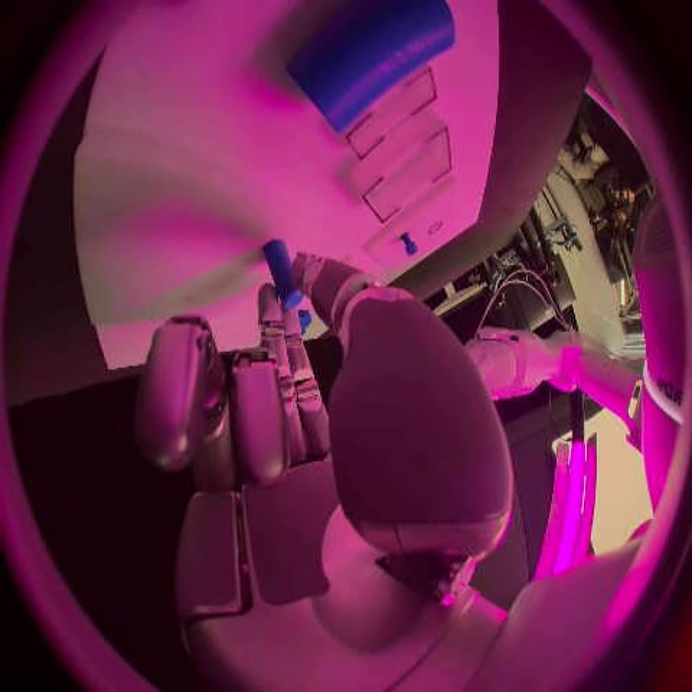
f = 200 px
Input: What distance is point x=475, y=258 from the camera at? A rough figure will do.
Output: 0.47 m
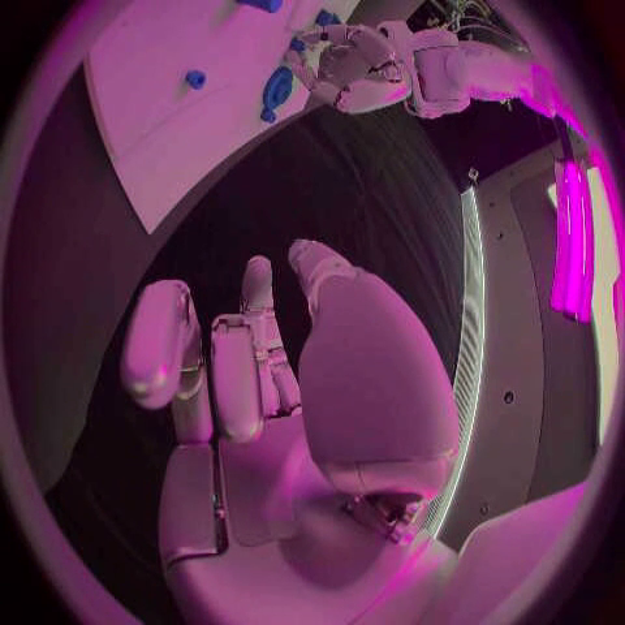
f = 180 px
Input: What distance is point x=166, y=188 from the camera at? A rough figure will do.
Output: 0.14 m
